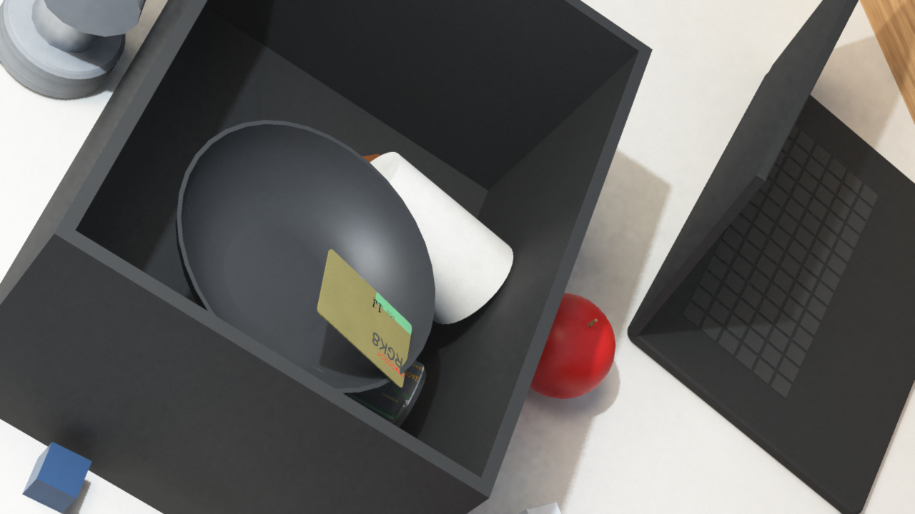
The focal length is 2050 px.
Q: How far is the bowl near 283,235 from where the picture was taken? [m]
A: 1.36
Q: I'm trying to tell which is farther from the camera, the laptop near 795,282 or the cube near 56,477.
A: laptop
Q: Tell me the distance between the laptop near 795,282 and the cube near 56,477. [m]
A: 0.70
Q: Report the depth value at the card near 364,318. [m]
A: 1.30
